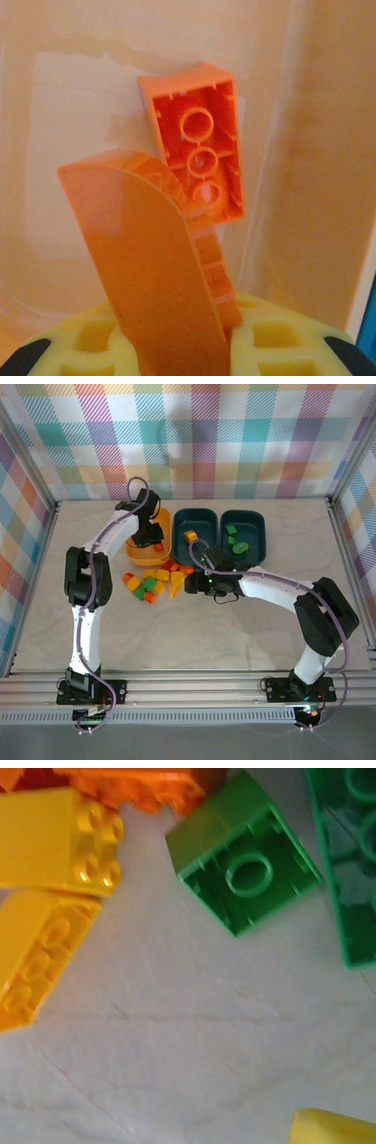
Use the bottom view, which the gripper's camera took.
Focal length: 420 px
<question>In the direction the gripper is pointing, how far off is the square yellow brick at (49, 837)? Reply in plain English.</question>
<answer>Approx. 7.6 centimetres.</answer>
<question>With 9 centimetres more along my pointing direction, would I still be short of the rounded yellow brick at (27, 962)?</question>
<answer>no</answer>
<question>What is the distance between the camera and the smaller green brick at (245, 853)? Reply in plain English.</question>
<answer>The depth is 12.0 centimetres.</answer>
